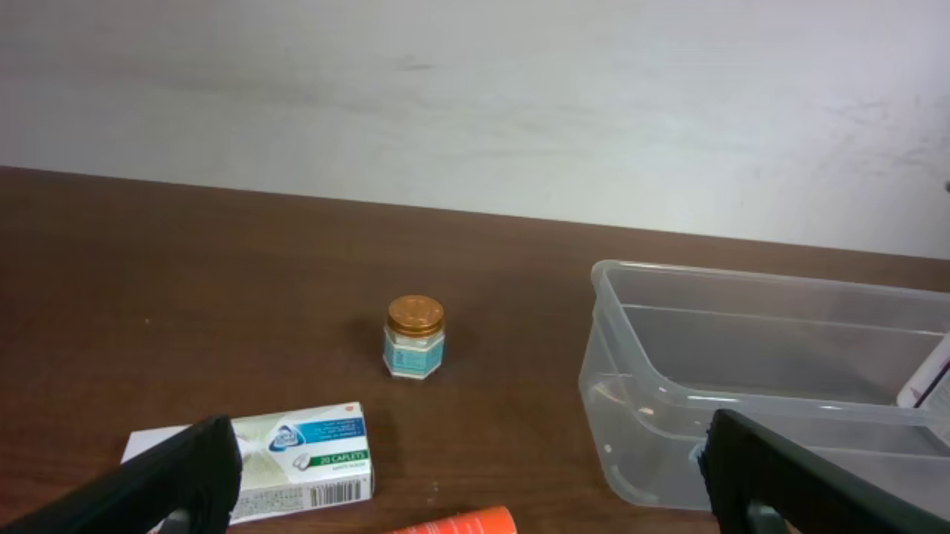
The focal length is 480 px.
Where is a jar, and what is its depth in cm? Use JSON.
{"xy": [417, 313], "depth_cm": 34.0}
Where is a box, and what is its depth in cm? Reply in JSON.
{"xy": [305, 445], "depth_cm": 26.1}
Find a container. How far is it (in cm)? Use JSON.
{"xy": [796, 350], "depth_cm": 37.0}
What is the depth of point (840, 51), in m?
0.561
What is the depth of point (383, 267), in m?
0.489
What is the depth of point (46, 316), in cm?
36.5
